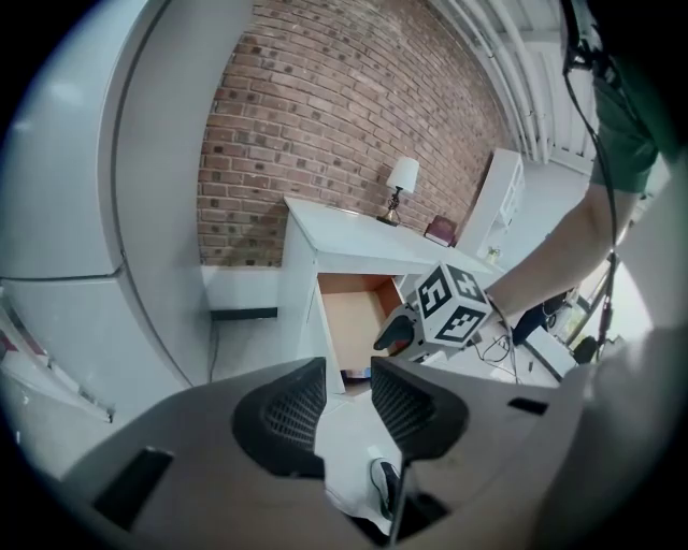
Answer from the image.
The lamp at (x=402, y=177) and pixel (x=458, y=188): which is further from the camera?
Pixel (x=458, y=188).
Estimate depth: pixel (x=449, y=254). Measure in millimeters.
772 millimetres.
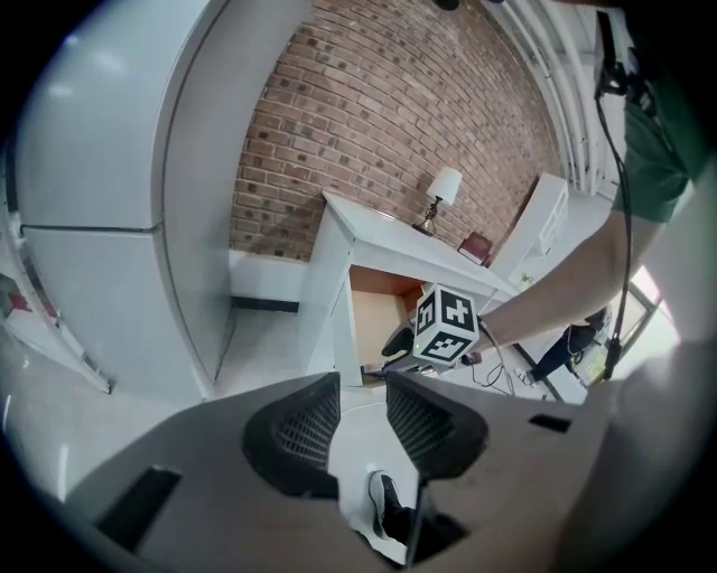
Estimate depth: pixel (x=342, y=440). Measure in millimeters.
572 millimetres.
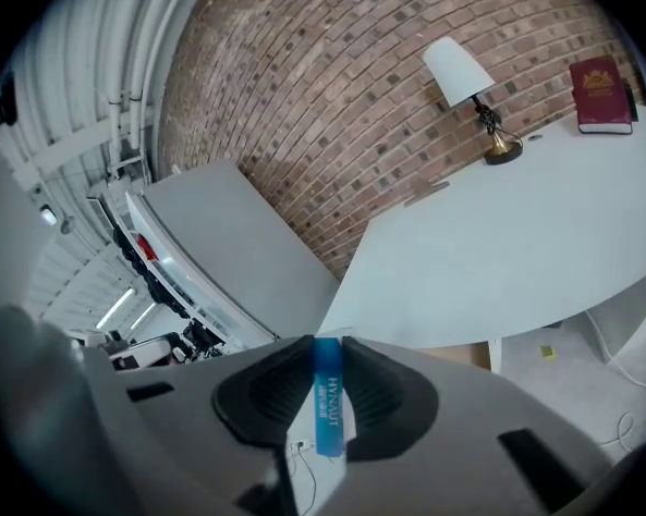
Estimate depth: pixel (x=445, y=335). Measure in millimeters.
179 millimetres.
